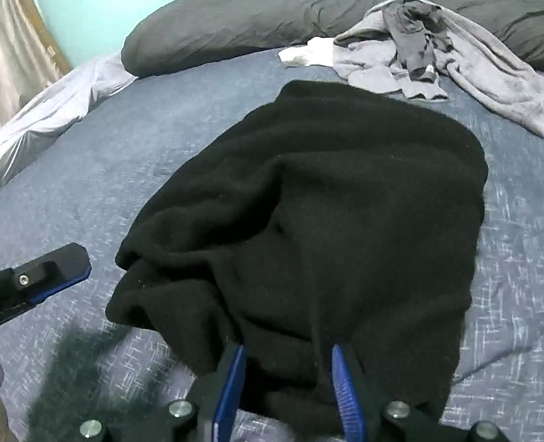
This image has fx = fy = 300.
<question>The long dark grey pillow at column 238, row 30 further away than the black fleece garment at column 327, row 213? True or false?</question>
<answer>True.</answer>
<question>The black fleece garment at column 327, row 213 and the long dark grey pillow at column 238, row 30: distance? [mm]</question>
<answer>Approximately 794mm.</answer>
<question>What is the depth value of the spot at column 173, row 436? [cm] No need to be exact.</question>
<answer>Approximately 6cm.</answer>
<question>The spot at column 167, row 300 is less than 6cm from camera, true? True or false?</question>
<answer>False.</answer>
